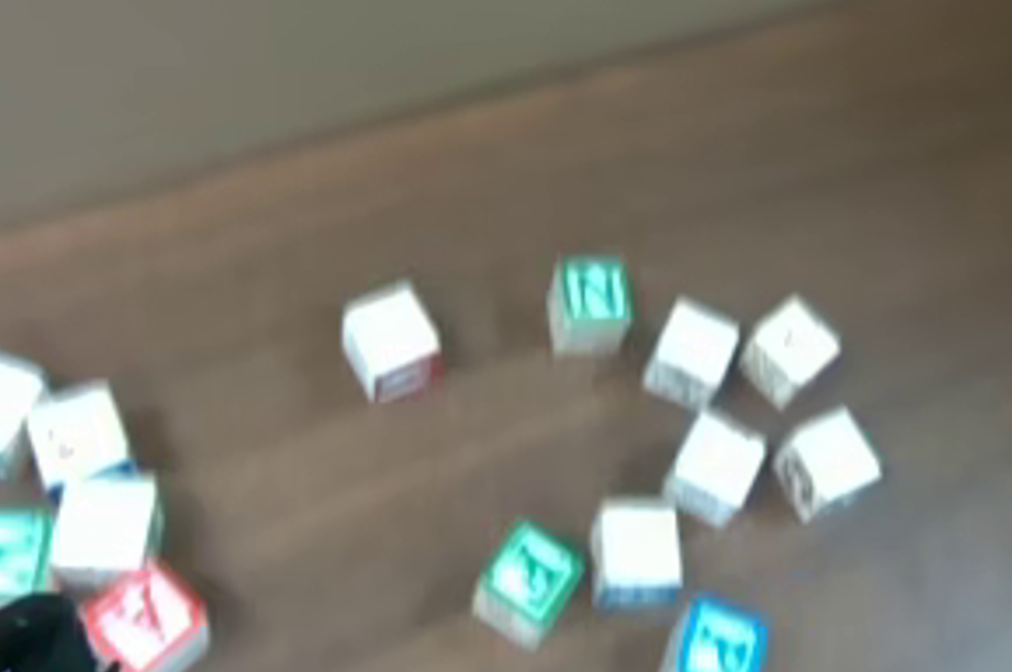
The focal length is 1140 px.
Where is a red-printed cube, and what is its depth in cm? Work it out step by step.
Location: (390, 341)
Edges: (368, 296), (415, 390)
Apparent size = sqrt((415 - 368)**2 + (390 - 296)**2) = 105 px
True size ~ 4.3 cm
Distance = focal length * true size / apparent size = 1140 * 4.3 / 105 = 46.7 cm
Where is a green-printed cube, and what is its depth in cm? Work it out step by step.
Location: (590, 302)
Edges: (590, 257), (590, 355)
Apparent size = 355 - 257 = 98 px
True size ~ 4.3 cm
Distance = focal length * true size / apparent size = 1140 * 4.3 / 98 = 50.0 cm
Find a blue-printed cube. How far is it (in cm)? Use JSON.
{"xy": [719, 649], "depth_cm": 42.0}
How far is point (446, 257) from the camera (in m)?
0.519
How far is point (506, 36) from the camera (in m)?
0.548
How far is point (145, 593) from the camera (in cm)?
38.7
